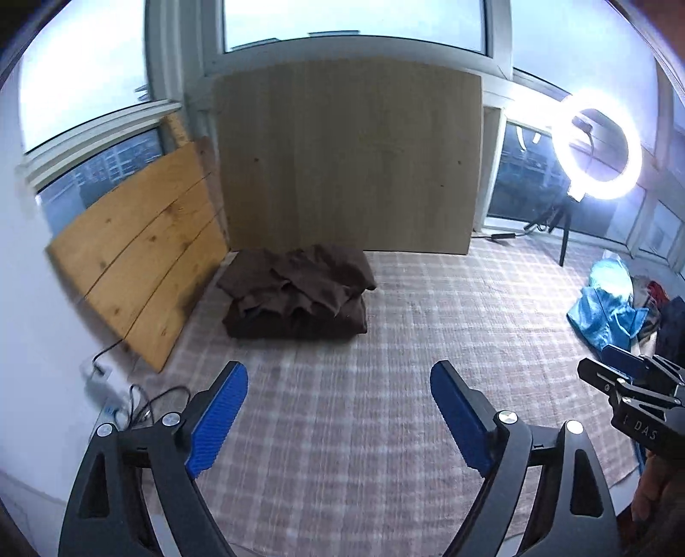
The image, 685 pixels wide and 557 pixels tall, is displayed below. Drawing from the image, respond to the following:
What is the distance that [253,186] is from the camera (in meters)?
0.512

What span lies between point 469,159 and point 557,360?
41.9 centimetres

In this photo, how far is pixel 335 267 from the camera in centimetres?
47.0

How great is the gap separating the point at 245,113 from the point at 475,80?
45.9cm

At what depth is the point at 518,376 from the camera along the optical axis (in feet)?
1.069

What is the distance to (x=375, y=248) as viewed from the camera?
0.573 meters

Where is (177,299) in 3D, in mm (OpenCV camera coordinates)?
(-293, 21, 411)

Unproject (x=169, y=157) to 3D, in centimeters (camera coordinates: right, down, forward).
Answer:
(-31.7, -24.0, 37.0)

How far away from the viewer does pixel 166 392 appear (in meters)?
0.322

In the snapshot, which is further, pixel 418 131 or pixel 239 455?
pixel 418 131

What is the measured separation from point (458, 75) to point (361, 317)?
484 mm

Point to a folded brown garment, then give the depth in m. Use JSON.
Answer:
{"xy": [296, 294], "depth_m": 0.402}

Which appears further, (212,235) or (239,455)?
(212,235)

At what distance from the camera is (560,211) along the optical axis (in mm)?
538

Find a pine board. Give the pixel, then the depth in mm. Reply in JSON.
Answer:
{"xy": [141, 240], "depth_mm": 324}

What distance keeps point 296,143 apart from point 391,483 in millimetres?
569

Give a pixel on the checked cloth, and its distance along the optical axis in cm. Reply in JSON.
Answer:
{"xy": [385, 429], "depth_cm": 28.3}

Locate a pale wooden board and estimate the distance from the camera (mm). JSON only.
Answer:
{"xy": [347, 159], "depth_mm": 470}

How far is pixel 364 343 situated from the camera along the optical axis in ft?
1.260

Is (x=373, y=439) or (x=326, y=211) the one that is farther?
(x=326, y=211)

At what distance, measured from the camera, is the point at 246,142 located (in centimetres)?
45.6
